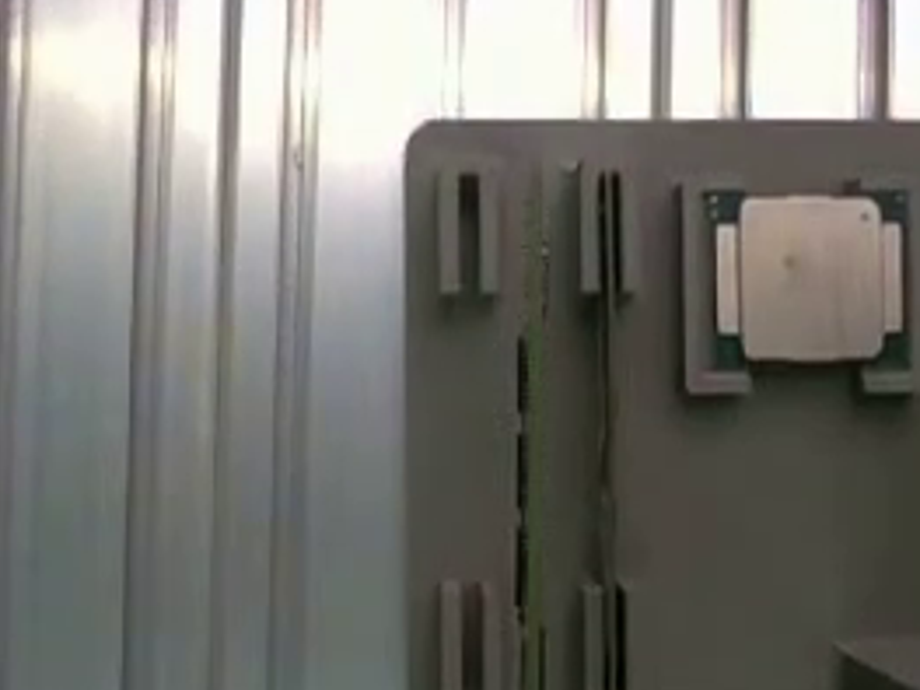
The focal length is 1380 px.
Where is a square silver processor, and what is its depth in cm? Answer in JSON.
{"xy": [809, 250], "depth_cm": 36.0}
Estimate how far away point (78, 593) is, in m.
0.373
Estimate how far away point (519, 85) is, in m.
0.380
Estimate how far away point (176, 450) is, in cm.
37.5
